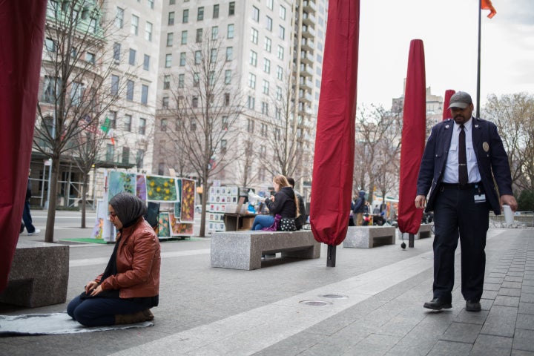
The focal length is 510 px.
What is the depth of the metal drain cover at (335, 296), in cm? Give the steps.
Endpoints: (319, 296), (347, 296)
Actual size ≈ 35.5 cm
Apparent size = 347 − 319 = 28 px
Depth = focal length × actual size / apparent size = 510 × 35.5 / 28 = 646.6 cm
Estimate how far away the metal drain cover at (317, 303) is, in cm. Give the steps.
Endpoints: (299, 302), (330, 304)
Actual size ≈ 37.8 cm
Apparent size = √((330 − 299)² + (304 − 302)²) = 31 px
Depth = focal length × actual size / apparent size = 510 × 37.8 / 31 = 621.9 cm
